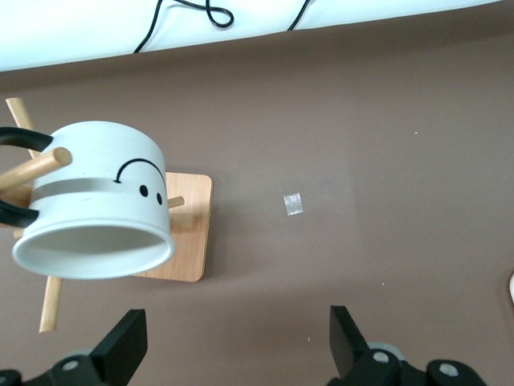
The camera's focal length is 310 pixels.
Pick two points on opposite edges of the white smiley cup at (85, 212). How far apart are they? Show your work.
Physical size ≈ 12.0 cm
Edges: (77, 123), (92, 278)
Size in pixels = √((92 − 77)² + (278 − 123)²) = 156 px
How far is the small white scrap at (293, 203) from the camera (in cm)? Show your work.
Physical size ≈ 3.1 cm
Edges: (291, 195), (296, 214)
Size in pixels = √((296 − 291)² + (214 − 195)²) = 20 px
Distance = focal length × physical size ÷ size in pixels = 310 × 3.1 ÷ 20 = 48.0 cm
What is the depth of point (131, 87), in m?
0.52
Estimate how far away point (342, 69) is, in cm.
50.1
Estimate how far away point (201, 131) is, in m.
0.50
